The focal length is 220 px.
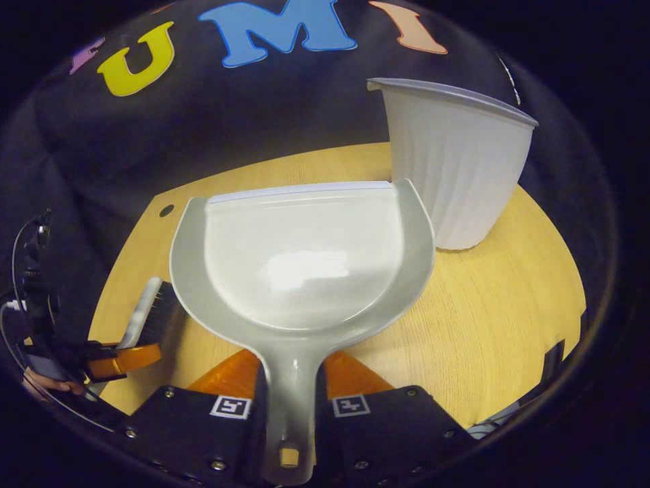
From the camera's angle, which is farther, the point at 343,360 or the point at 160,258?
the point at 160,258

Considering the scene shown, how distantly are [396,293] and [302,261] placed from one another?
7.6 centimetres

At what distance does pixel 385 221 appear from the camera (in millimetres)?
176

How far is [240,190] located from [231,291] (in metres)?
0.355

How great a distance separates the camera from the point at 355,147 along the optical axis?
0.540 metres

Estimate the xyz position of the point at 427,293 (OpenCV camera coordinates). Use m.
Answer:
(0.124, 0.065, 0.232)

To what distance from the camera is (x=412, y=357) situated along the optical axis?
183 mm

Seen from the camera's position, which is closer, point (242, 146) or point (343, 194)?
point (343, 194)

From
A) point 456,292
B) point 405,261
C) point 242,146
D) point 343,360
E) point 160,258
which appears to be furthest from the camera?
point 242,146

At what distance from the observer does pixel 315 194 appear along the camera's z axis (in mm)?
181

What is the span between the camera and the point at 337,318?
0.479 ft

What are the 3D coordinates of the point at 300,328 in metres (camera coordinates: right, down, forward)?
(-0.015, 0.068, 0.142)

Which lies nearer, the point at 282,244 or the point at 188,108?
the point at 282,244

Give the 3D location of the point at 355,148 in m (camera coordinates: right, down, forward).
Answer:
(0.089, -0.288, 0.530)

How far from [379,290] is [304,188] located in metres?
0.113

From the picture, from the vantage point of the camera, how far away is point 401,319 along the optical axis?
21.6cm

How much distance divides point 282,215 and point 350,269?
0.075m

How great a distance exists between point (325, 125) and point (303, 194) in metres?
0.442

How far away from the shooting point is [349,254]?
0.168 meters

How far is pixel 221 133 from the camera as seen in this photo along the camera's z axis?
46.2cm

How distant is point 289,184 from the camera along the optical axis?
0.427 metres

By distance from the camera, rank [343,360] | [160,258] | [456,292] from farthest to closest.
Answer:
[160,258]
[456,292]
[343,360]

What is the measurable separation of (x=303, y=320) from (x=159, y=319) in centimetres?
20.6
